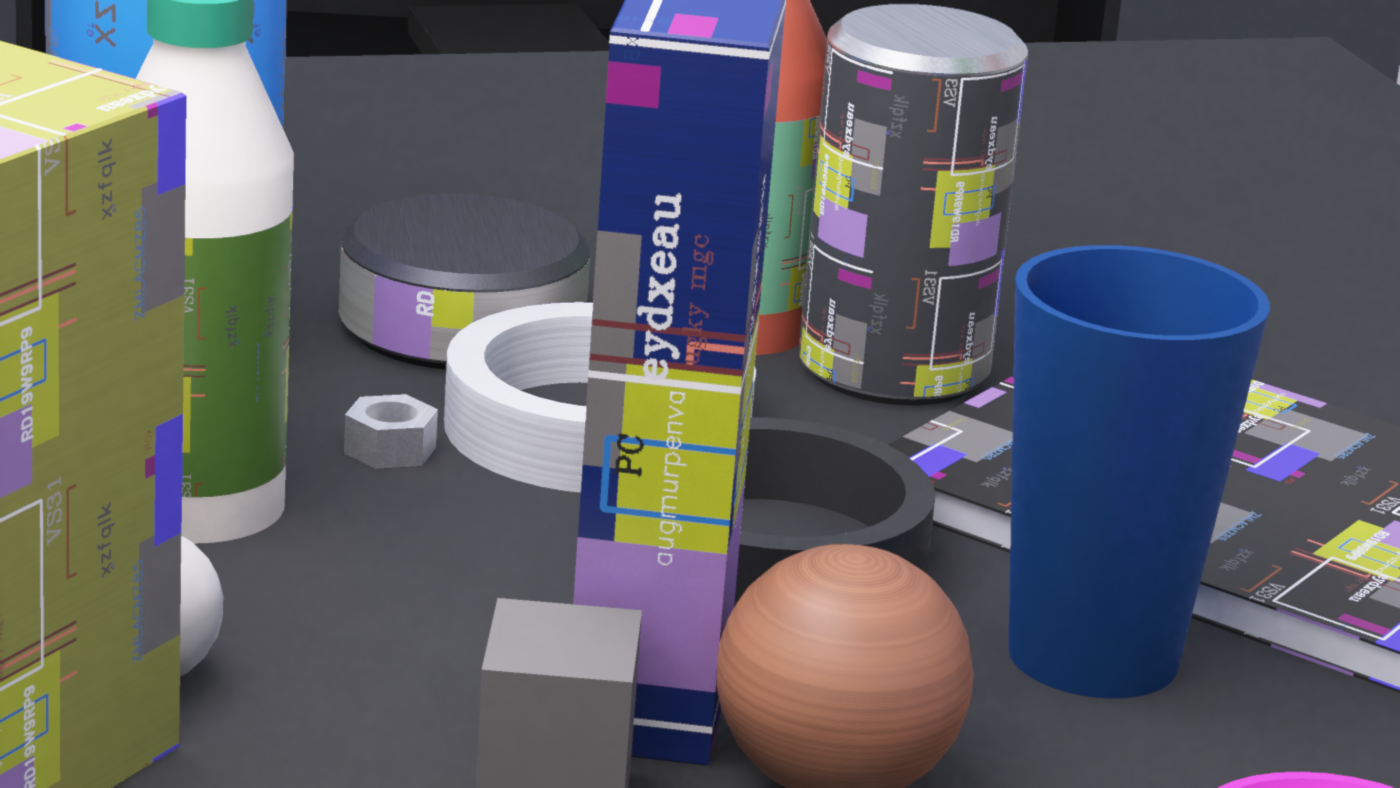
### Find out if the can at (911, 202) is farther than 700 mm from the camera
Yes

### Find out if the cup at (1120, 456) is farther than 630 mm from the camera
Yes

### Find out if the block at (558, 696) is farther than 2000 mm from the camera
No

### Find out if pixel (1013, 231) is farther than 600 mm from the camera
Yes

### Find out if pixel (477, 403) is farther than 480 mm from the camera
Yes

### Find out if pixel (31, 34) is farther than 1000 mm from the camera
Yes

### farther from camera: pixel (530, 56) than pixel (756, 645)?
Yes

